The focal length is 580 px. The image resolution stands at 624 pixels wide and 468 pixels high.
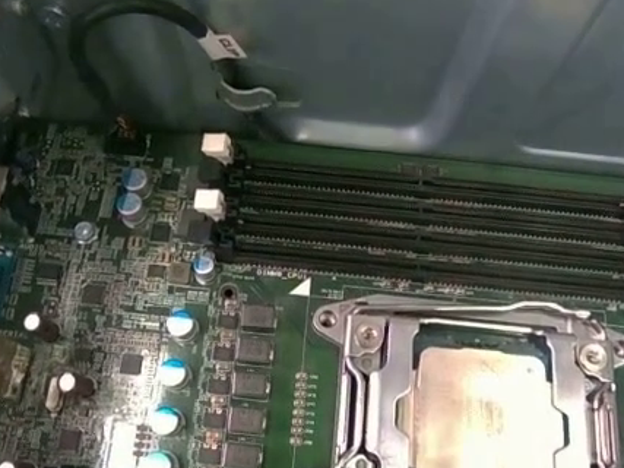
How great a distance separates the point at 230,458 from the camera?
16.0 centimetres

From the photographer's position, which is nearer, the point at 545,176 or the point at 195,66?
the point at 195,66

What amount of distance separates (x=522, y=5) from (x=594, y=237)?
0.087 m

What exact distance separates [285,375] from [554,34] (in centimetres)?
12.0

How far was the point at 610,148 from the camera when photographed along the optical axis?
7.81 inches

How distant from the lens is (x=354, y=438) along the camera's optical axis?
0.165 meters

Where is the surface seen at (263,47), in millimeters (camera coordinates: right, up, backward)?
(-14, 54, -172)

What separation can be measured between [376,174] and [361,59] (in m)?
0.042

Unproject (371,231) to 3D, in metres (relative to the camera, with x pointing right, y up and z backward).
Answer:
(0.020, 0.000, -0.192)

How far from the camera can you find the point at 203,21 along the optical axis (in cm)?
16.3

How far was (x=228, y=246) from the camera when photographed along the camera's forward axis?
0.582 ft

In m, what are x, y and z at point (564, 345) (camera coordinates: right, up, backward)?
(0.077, -0.034, -0.177)

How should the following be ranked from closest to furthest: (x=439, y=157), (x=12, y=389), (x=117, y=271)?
(x=12, y=389), (x=117, y=271), (x=439, y=157)

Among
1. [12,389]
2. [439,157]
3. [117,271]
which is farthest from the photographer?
[439,157]

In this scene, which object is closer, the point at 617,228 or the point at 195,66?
the point at 195,66

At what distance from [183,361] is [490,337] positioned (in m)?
0.095

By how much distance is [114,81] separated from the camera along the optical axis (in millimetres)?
183

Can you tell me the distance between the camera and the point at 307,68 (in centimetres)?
17.9

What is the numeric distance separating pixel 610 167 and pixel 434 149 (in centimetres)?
6.1

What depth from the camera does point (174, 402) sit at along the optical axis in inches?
6.69

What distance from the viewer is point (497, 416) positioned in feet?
0.545

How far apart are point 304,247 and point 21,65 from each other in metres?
0.096

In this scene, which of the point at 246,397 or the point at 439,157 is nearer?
the point at 246,397
